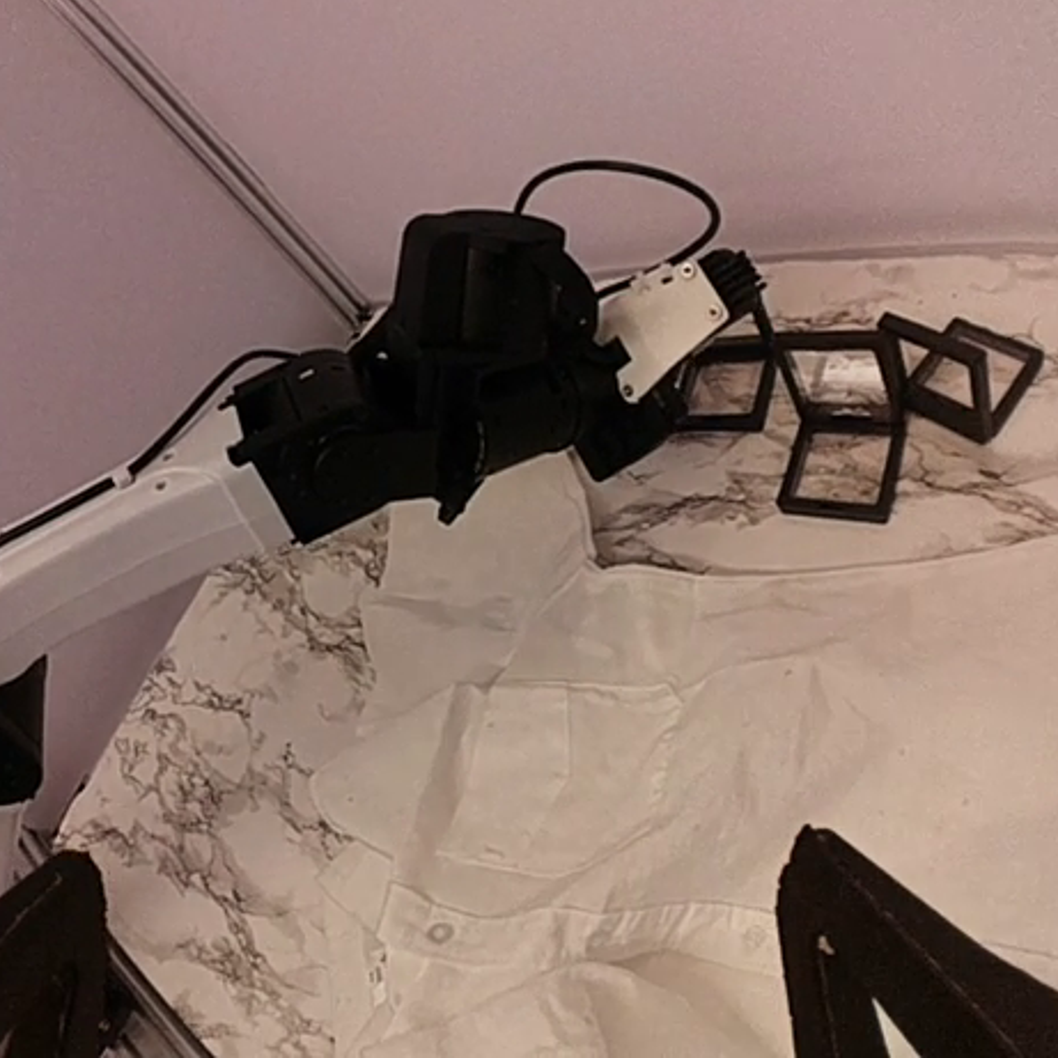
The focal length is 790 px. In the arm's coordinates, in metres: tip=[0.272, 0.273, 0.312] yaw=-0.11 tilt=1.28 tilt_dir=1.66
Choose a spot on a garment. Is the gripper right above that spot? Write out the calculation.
Garment: at (577, 788)
Where the gripper would land: (807, 1008)
Offset right in the image ≈ -0.086 m
Offset up in the image ≈ 0.128 m
Image right, in the arm's axes = (cos(yaw), sin(yaw)) = (cos(-0.11), sin(-0.11)) = (0.994, -0.110)
Image up, in the arm's axes = (-sin(yaw), cos(yaw)) = (0.110, 0.994)
Move = offset right * image right + offset up * image up = -0.086 * (0.994, -0.110) + 0.128 * (0.110, 0.994) = (-0.071, 0.137) m
Target = tip + move = (0.272, 0.273) + (-0.071, 0.137) = (0.201, 0.410) m
Length of the move = sqrt((-0.071)^2 + 0.137^2) = 0.154 m
Lined up (within 0.02 m)? 0.154 >= 0.02, so no
